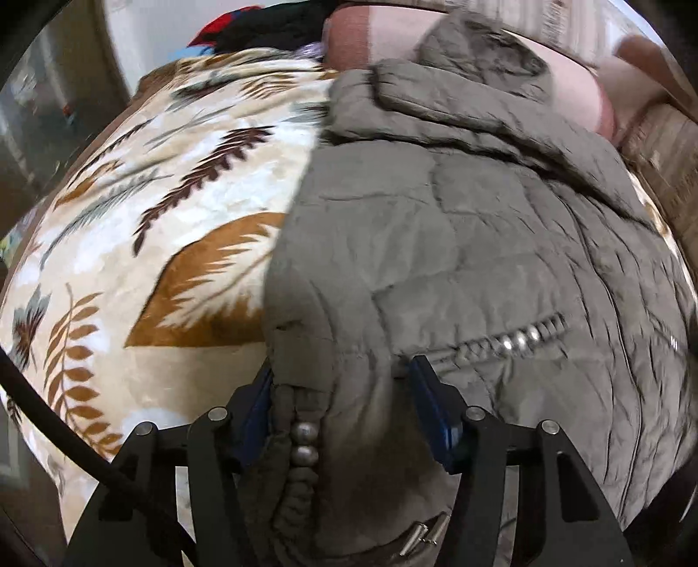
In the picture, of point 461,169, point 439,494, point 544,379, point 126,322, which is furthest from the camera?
point 461,169

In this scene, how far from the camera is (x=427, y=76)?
205 mm

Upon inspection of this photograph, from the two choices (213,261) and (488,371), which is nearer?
(488,371)

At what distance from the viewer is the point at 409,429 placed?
0.105 meters

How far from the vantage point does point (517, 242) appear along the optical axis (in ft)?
0.508

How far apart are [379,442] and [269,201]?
7.94 inches

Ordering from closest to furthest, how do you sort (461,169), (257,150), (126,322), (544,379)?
1. (544,379)
2. (126,322)
3. (461,169)
4. (257,150)

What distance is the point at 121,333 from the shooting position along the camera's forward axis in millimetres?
143

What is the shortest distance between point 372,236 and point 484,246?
0.072 meters

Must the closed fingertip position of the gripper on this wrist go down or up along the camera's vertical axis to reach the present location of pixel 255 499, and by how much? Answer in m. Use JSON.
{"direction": "down", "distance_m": 0.051}

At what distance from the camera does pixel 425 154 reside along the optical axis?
209mm

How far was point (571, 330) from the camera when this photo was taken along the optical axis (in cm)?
12.5

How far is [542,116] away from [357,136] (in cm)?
22.4

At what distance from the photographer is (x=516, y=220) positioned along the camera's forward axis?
6.61 inches

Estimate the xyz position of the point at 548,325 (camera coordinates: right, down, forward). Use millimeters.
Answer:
(119, 20, 126)

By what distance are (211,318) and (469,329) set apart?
0.154 meters

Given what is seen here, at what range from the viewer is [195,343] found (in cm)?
14.8

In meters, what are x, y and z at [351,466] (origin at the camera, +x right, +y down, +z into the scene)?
(0.002, 0.073, 0.096)

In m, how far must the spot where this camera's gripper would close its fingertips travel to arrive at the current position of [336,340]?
0.016

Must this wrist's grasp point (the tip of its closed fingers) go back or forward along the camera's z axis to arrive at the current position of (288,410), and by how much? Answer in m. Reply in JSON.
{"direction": "back", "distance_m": 0.031}

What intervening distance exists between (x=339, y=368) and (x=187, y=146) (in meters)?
0.330

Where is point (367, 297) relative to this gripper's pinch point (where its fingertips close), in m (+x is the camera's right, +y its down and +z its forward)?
(0.011, -0.032, 0.003)

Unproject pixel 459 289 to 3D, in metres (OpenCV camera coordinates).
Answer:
(0.060, -0.001, 0.136)

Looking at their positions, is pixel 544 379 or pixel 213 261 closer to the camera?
pixel 544 379

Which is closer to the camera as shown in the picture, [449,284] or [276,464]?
[276,464]

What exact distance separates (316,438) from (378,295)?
0.074m

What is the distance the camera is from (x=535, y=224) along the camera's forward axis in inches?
6.68
